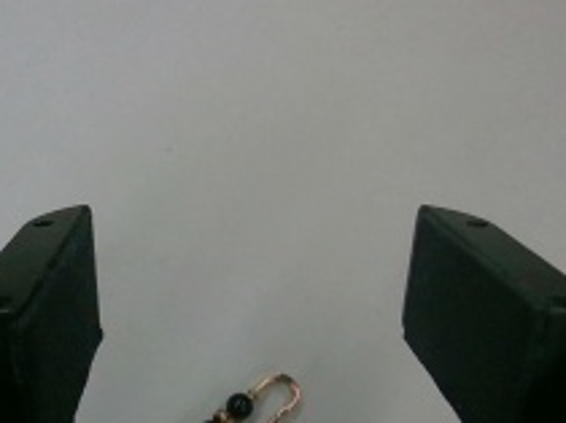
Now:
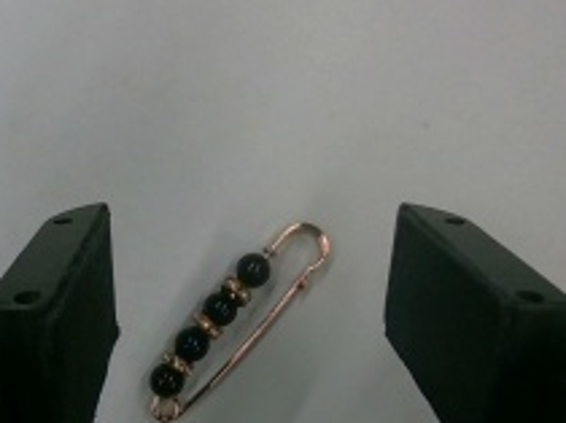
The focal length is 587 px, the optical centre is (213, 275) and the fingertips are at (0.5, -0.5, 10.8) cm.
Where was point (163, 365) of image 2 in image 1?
out of view
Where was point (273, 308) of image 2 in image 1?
out of view
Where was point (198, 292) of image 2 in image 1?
[194, 420]
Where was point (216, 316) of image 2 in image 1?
out of view
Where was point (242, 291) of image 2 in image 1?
[230, 420]
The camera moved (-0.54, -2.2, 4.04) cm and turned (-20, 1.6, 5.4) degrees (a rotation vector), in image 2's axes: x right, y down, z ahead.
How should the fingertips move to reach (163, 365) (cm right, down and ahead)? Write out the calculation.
In image 1: out of view, so can't triangulate
Estimated depth ≈ 12.7 cm
Right of the camera = (x - centre x) * depth / focal length = (163 - 213) * 12.7 / 587 = -1.1 cm
Down from the camera = (y - centre y) * depth / focal length = (365 - 275) * 12.7 / 587 = 1.9 cm
Offset = (right, down, depth) - fingertips = (-1.1, 1.9, 12.7) - (0.5, -0.5, 10.8) = (-1.6, 2.4, 1.9) cm
Is that point where the fingertips would close? no
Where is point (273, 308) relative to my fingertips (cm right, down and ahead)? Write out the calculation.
In image 1: out of view, so can't triangulate
Estimated depth ≈ 13.4 cm
Right of the camera = (x - centre x) * depth / focal length = (273 - 213) * 13.4 / 587 = 1.4 cm
Down from the camera = (y - centre y) * depth / focal length = (308 - 275) * 13.4 / 587 = 0.8 cm
Offset = (right, down, depth) - fingertips = (1.4, 0.8, 13.4) - (0.5, -0.5, 10.8) = (0.9, 1.3, 2.6) cm
Is that point where the fingertips would close? no
